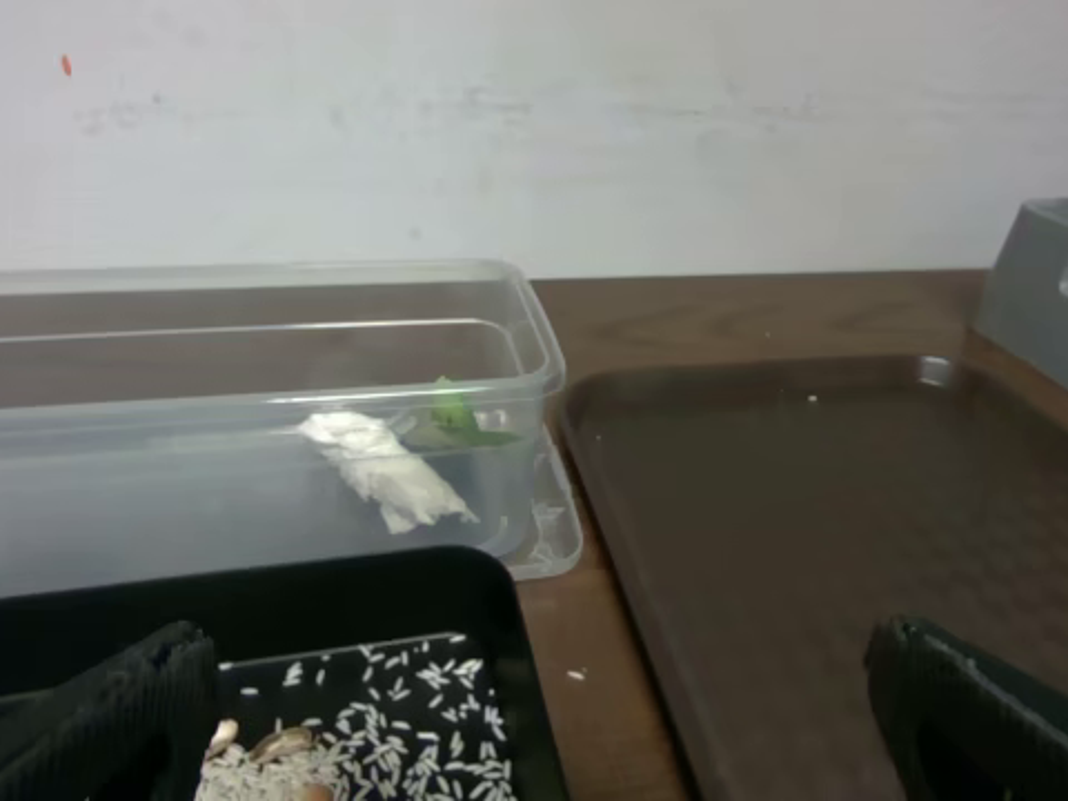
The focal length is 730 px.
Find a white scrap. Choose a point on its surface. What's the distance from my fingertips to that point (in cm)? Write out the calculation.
Where the fingertips would meet: at (532, 657), depth ≈ 9.5 cm
White scrap: at (388, 475), depth ≈ 29.0 cm
Forward = object depth - fingertip depth = 29.0 - 9.5 = 19.5 cm
Right of the fingertips ≈ -6.0 cm
Down from the fingertips ≈ -0.4 cm
Total distance = √(forward² + right² + down²) = √(19.5² + (-6.0)² + (-0.4)²) = 20.4 cm
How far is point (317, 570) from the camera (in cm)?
26.8
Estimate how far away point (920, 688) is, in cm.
8.3
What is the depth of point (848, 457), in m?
0.415
